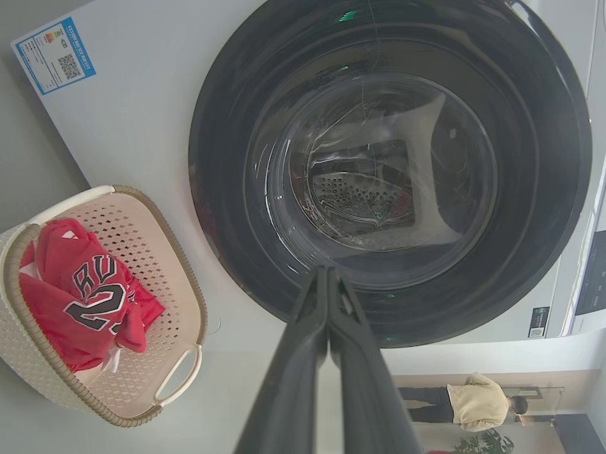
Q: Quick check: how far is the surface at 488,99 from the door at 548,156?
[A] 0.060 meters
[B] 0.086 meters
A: [B] 0.086 meters
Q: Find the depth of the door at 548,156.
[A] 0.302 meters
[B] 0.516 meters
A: [A] 0.302 meters
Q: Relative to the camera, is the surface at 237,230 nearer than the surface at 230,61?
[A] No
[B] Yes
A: [A] No
